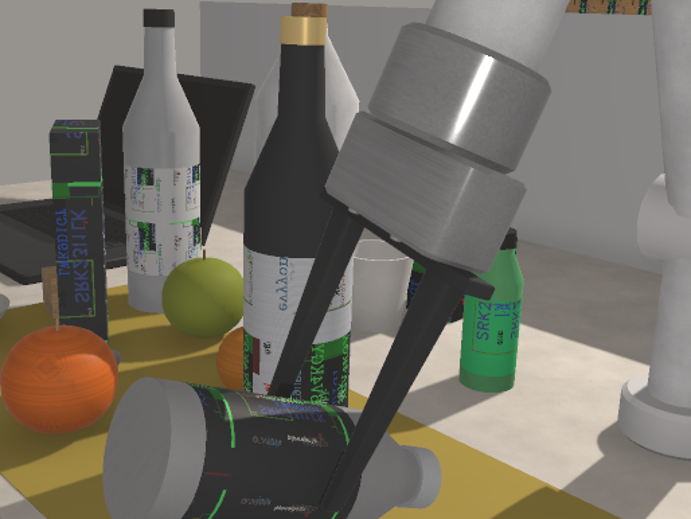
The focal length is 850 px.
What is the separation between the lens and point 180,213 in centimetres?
85.9

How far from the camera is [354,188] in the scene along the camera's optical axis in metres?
0.367

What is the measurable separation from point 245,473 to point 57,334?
0.324 metres

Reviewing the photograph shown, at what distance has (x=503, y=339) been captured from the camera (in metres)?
0.709

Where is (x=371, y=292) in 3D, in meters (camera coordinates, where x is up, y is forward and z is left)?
(-0.032, 0.832, -0.026)

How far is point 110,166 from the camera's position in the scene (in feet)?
4.218

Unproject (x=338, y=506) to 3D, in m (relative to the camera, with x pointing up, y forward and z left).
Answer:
(-0.103, 0.359, 0.003)

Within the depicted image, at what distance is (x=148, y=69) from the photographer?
32.89 inches

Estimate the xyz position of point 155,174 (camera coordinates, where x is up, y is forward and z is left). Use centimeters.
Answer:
(8.4, 83.9, 18.7)

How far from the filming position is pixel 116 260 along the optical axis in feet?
3.353

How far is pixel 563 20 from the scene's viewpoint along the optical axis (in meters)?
1.111

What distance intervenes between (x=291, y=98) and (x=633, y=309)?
551 mm

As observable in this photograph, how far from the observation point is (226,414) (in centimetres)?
34.2

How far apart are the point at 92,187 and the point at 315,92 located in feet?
0.869

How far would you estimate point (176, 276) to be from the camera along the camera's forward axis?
792mm

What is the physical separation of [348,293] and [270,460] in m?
0.249

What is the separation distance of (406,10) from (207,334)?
707 millimetres
